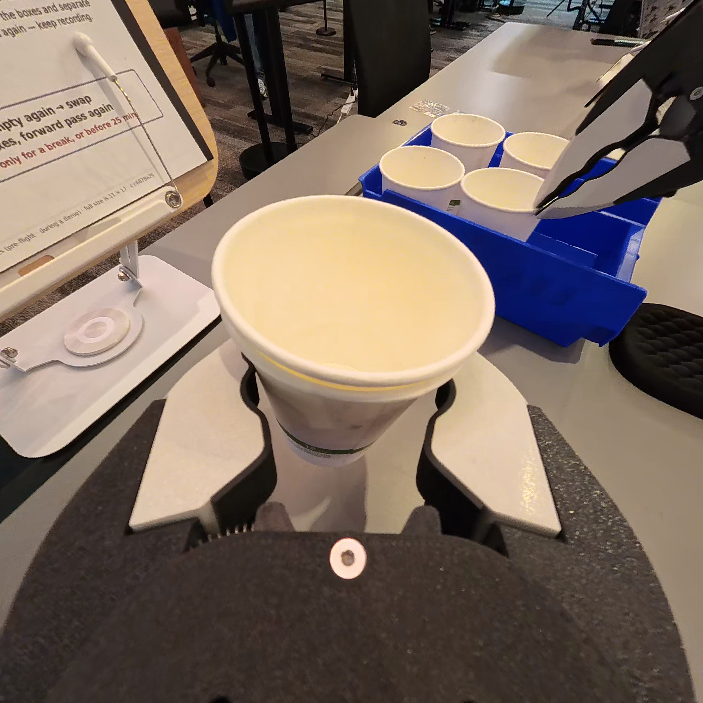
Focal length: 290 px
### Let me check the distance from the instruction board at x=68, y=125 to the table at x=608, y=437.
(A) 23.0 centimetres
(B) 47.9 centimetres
(B) 47.9 centimetres

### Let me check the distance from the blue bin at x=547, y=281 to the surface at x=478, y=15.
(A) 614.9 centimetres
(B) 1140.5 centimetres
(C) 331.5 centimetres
(A) 614.9 centimetres

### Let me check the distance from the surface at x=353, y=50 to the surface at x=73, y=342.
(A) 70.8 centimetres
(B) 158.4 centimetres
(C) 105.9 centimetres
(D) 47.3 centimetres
(C) 105.9 centimetres

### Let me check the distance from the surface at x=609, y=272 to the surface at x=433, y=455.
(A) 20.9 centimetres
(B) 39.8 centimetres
(B) 39.8 centimetres

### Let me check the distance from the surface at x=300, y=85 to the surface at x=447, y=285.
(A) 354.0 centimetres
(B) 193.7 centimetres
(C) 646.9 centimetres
(A) 354.0 centimetres

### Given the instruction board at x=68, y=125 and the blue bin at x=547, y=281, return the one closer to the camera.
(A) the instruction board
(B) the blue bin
(A) the instruction board

